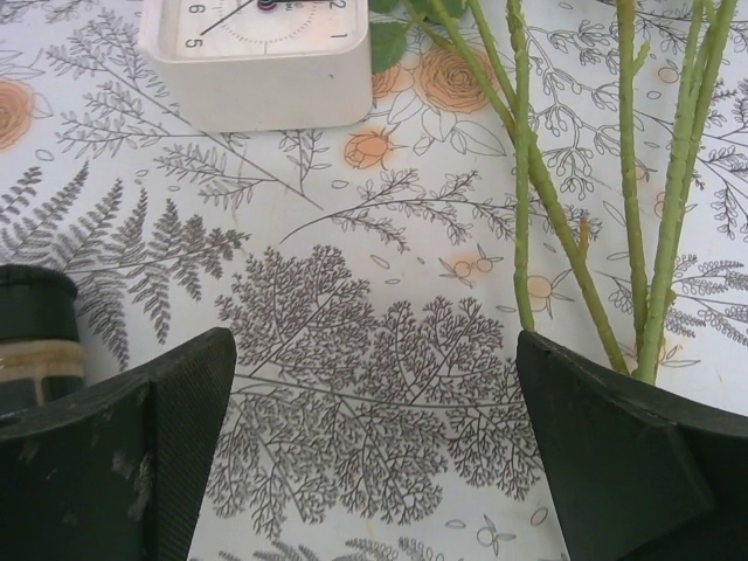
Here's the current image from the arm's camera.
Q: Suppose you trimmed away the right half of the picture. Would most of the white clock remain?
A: yes
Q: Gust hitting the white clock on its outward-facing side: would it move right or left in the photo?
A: right
